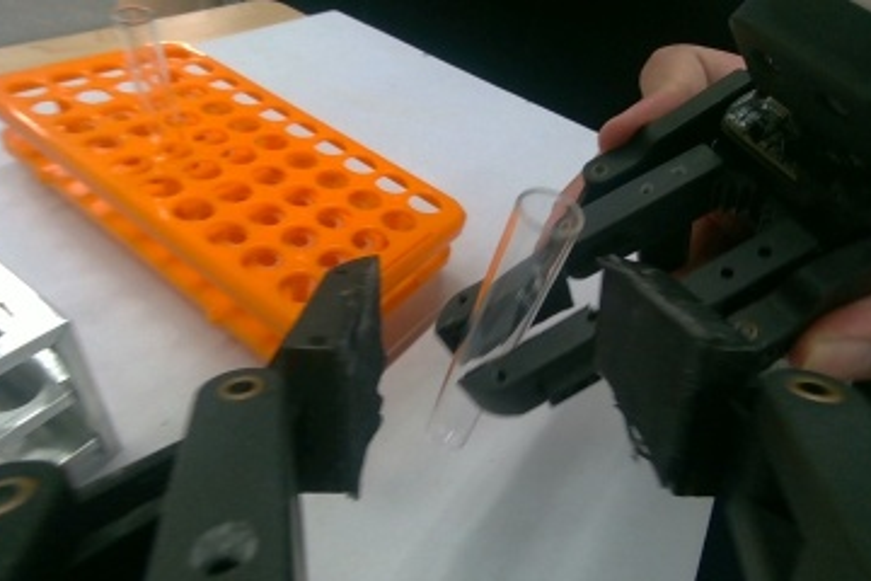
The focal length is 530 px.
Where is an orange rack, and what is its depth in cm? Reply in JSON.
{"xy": [240, 194], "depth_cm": 25.9}
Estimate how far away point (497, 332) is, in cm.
12.8
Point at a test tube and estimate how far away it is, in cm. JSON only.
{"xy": [545, 219], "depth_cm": 11.0}
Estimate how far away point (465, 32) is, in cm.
113.6
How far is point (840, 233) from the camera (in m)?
0.123
